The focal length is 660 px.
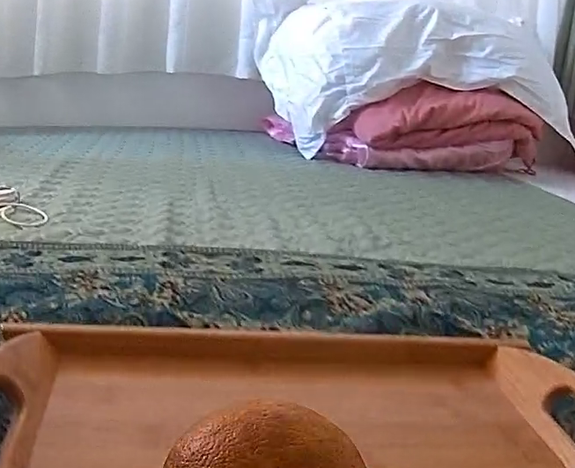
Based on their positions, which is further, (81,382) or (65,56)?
(65,56)

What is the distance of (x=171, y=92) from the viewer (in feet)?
5.62

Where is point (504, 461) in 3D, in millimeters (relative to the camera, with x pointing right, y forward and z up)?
(125, 345, -126)

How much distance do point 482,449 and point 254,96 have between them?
1.50 meters

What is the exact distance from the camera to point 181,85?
171.1cm

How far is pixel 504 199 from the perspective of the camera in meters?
1.22

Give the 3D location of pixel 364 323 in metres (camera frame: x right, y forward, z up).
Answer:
(0.062, 0.521, -0.071)

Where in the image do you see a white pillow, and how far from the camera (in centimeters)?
(407, 74), 144.0 centimeters

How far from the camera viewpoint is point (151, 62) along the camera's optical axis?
1670 mm

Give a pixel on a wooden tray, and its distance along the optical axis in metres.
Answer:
[363,391], 0.412 metres

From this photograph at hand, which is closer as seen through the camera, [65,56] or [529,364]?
[529,364]

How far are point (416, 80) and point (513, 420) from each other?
1167 millimetres

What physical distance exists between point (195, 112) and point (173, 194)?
0.81 metres

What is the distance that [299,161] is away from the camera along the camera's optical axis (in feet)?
4.55

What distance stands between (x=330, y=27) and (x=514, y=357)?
1187mm

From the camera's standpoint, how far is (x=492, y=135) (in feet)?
4.75

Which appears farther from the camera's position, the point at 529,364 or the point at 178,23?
the point at 178,23

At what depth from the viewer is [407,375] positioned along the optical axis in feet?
1.45

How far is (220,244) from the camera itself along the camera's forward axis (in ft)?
2.47
